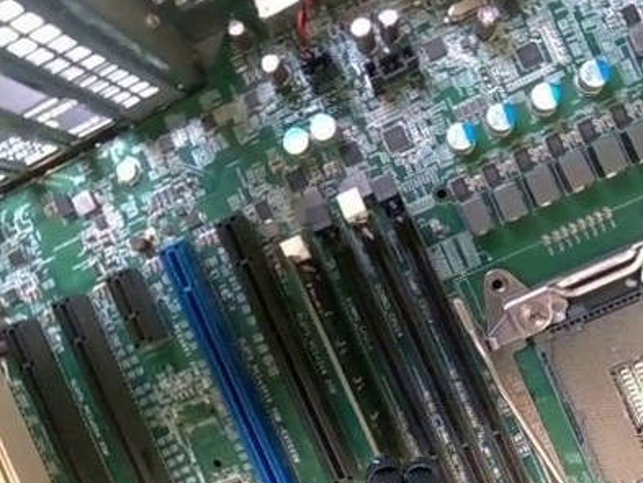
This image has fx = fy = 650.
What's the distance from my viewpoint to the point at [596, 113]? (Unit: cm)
19.1cm
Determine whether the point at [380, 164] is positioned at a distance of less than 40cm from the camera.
yes
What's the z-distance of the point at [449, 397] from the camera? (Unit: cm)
19.2cm
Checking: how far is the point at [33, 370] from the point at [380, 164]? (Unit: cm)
13.0cm
